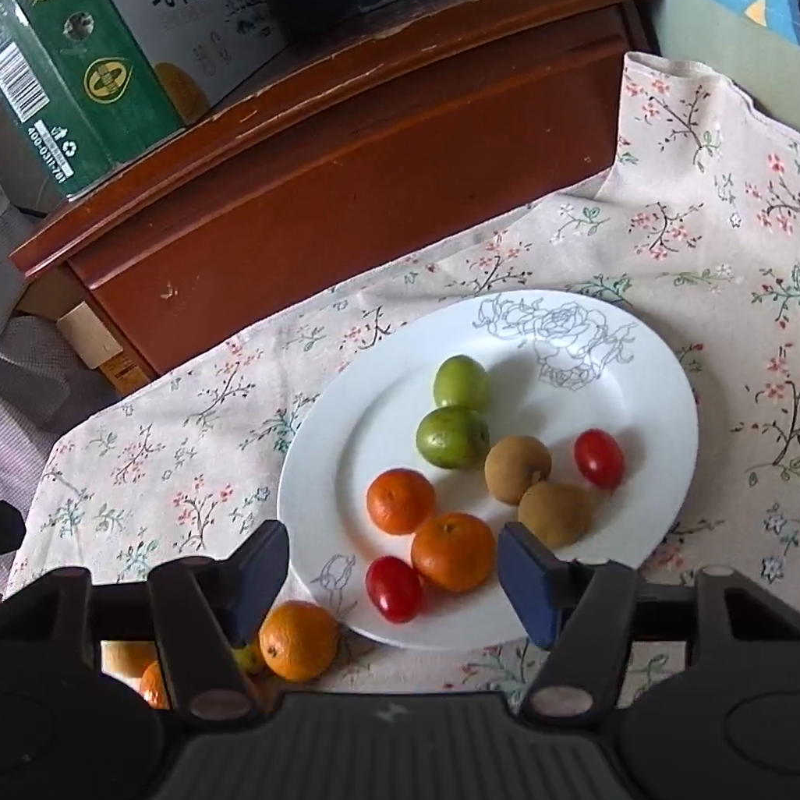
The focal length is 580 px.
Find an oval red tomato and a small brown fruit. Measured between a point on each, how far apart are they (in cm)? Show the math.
Oval red tomato: pixel (599, 455), depth ≈ 22.3 cm
Small brown fruit: pixel (516, 462), depth ≈ 23.0 cm
Offset in the image plane ≈ 3.3 cm
Depth offset = 23.0 - 22.3 = 0.7 cm
Straight-line distance = sqrt(offset in the image plane^2 + depth offset^2) = sqrt(3.3^2 + 0.7^2) = 3.4 cm
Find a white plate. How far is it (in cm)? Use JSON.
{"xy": [573, 363], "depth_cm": 28.3}
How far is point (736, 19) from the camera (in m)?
0.206
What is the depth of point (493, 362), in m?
0.306
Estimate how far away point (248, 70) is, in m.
0.425
